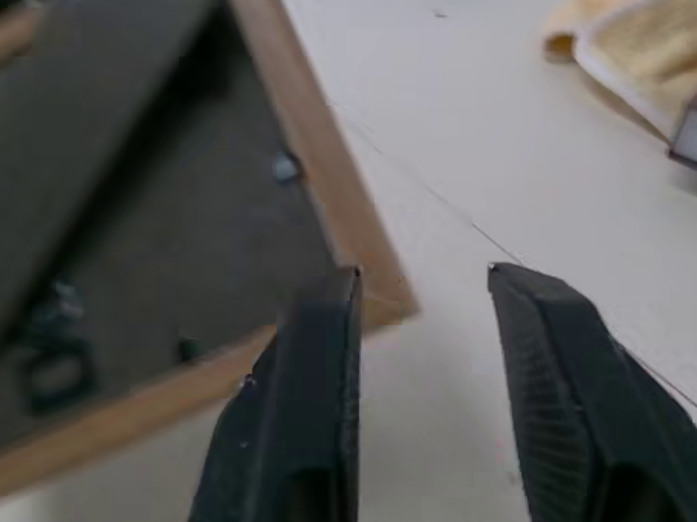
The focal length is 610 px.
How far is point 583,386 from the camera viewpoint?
65 mm

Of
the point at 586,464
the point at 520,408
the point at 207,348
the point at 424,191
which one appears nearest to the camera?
the point at 586,464

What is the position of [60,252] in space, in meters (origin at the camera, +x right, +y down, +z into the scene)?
(-0.072, -0.002, 0.153)

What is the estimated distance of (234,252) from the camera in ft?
0.468

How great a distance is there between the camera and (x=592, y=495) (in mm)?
61

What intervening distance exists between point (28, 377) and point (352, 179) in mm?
95

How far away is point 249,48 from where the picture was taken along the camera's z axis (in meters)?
0.145

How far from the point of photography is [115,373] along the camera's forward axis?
5.79 inches

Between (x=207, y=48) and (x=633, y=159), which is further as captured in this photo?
(x=633, y=159)

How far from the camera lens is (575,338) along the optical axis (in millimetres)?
71

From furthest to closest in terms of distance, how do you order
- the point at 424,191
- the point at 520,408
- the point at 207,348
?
1. the point at 424,191
2. the point at 207,348
3. the point at 520,408

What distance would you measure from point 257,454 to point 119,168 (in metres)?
0.110

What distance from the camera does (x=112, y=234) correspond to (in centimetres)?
15.1

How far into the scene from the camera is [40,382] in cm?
15.2

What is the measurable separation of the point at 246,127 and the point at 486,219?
20.5 centimetres

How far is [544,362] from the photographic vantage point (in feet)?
0.237

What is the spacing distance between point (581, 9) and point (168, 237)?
0.378m

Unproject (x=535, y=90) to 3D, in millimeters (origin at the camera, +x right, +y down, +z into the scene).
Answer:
(132, -121, 416)

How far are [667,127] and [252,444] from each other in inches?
14.27

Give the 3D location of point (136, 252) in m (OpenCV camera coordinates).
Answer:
(-0.052, -0.002, 0.149)

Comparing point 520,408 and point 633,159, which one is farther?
point 633,159

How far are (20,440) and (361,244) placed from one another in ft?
0.319

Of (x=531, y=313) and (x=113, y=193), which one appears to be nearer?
(x=531, y=313)
